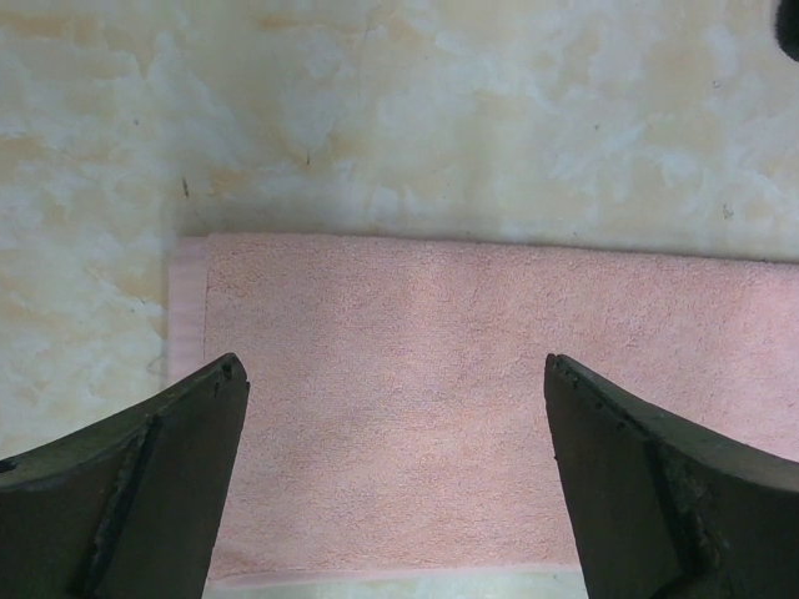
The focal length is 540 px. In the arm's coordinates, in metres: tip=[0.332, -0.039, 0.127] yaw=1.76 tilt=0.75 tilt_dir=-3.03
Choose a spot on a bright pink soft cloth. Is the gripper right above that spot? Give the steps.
Bright pink soft cloth: at (391, 333)
Where the gripper would land: (376, 311)
Gap right in the picture ≈ 0.008 m
Gap up in the picture ≈ -0.012 m
Picture right, in the arm's axes = (cos(yaw), sin(yaw)) = (cos(1.76), sin(1.76)) = (-0.188, 0.982)
Picture up, in the arm's axes = (-sin(yaw), cos(yaw)) = (-0.982, -0.188)
Move = gap right * picture right + gap up * picture up = 0.008 * (-0.188, 0.982) + (-0.012) * (-0.982, -0.188) = (0.010, 0.010) m
New position = tip + move = (0.332, -0.039) + (0.010, 0.010) = (0.342, -0.029) m
Length of the move = sqrt(0.010^2 + 0.010^2) = 0.014 m
Lined up (within 0.02 m)? 0.014 < 0.02, so yes
